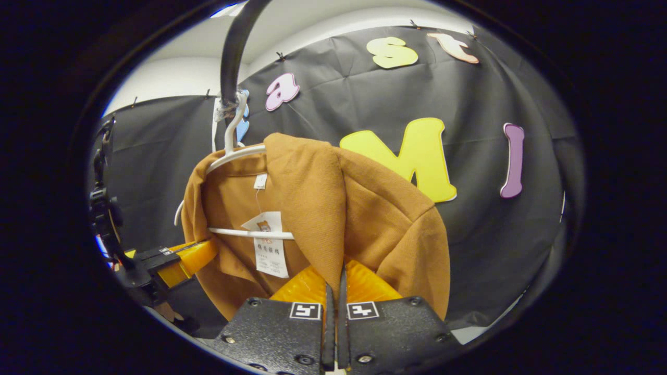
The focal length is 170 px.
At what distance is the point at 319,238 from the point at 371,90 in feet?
2.00

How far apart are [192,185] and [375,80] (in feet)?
2.13

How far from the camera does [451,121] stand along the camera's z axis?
39.0 cm

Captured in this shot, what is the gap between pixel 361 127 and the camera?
1.683 feet

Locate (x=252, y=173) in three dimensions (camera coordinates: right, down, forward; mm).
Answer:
(-91, -22, 170)

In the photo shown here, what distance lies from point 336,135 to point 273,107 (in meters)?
0.39

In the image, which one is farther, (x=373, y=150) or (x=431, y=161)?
(x=373, y=150)

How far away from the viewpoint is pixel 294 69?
1.996 feet

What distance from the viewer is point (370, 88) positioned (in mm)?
491

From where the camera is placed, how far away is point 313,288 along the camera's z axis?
0.09 meters

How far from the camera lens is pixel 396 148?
18.51 inches

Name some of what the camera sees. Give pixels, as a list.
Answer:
- jacket (365, 208)

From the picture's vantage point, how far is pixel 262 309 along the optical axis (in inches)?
2.20

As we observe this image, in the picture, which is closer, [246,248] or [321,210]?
[321,210]

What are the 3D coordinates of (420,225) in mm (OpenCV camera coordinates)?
(59, 27, 102)

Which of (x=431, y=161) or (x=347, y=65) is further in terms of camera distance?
(x=347, y=65)

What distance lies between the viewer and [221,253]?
0.508 feet

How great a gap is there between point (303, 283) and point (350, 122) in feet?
1.81
